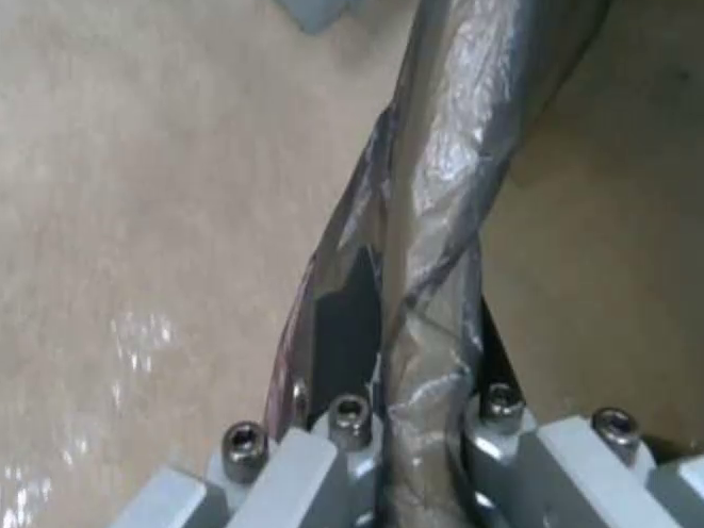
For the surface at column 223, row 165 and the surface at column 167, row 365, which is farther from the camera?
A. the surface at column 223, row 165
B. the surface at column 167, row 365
A
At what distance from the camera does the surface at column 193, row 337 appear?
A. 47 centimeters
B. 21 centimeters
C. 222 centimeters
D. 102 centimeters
A
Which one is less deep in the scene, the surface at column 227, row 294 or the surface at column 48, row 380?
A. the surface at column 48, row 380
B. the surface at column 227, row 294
A
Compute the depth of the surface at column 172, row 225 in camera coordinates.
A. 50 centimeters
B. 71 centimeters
A
